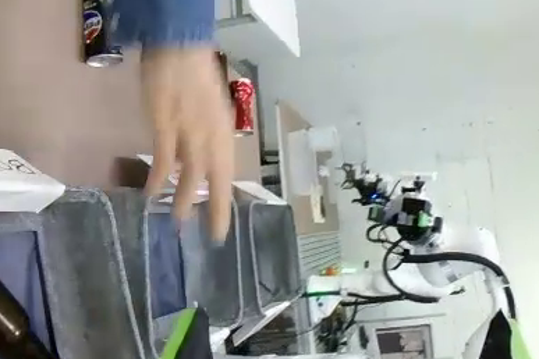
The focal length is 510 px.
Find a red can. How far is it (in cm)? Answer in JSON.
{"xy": [243, 91], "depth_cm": 112.9}
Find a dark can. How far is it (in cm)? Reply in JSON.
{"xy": [100, 53], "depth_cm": 62.3}
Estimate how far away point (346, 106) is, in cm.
373.5
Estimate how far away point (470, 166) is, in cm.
345.9
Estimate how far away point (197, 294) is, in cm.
84.5
